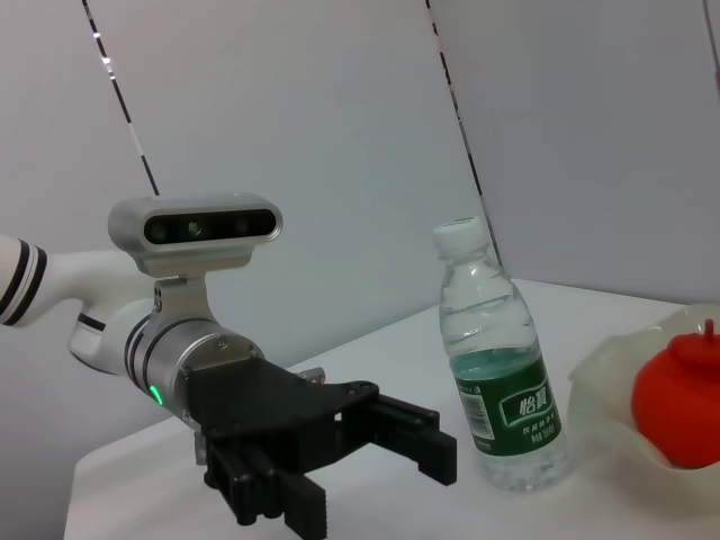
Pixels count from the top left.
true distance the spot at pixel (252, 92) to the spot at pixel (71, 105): 203 millimeters
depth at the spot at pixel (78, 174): 782 millimeters
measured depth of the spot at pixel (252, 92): 828 millimeters
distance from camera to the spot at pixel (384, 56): 871 millimeters
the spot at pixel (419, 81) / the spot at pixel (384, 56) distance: 56 millimeters
